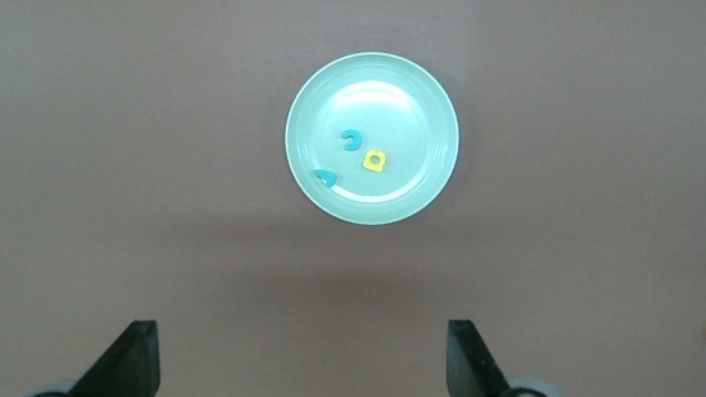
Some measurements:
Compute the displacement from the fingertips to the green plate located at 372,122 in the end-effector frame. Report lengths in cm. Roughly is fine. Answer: right: 5 cm / up: 5 cm / forward: 42 cm
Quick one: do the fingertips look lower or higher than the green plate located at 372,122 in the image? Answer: lower
